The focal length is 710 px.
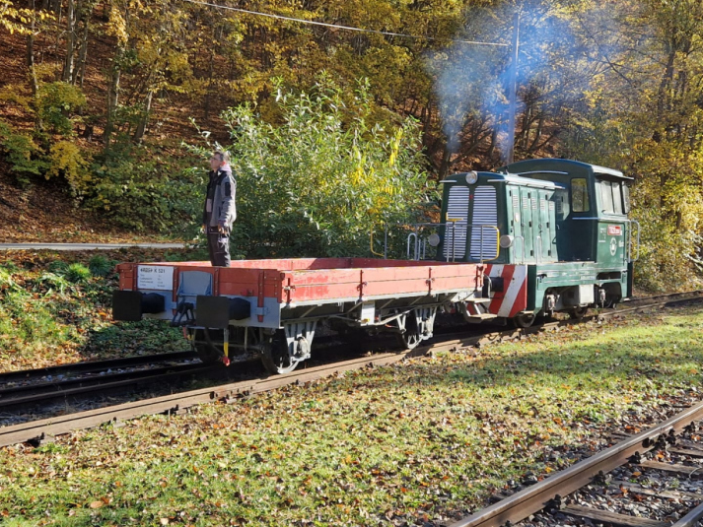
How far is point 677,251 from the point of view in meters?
24.3

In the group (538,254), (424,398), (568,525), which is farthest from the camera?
(538,254)

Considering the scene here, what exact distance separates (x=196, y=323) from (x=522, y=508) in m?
4.26

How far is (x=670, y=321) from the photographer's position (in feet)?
50.3

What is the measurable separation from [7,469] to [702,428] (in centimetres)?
635

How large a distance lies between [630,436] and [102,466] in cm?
460

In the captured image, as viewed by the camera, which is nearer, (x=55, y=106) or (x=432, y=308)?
(x=432, y=308)

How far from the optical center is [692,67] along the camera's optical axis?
23523mm

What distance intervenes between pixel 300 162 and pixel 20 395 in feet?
22.5

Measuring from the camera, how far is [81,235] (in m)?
19.3

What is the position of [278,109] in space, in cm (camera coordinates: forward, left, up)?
(2147, 222, 468)

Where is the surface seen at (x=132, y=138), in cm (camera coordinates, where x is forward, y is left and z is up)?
(2480, 769, 440)

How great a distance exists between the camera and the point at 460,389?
826 cm

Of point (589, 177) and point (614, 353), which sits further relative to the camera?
point (589, 177)

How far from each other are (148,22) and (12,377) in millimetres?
14784

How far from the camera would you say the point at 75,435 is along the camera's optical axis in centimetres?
611

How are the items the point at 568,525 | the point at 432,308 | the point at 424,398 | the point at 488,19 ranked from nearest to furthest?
the point at 568,525
the point at 424,398
the point at 432,308
the point at 488,19

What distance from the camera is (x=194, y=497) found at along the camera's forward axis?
4.77 meters

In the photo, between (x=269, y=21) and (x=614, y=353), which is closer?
(x=614, y=353)

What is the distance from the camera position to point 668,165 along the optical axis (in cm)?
2362

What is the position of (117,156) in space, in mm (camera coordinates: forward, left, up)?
(22927, 7588, 3489)

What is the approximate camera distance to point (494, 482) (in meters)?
5.32

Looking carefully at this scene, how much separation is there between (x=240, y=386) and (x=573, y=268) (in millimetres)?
8016
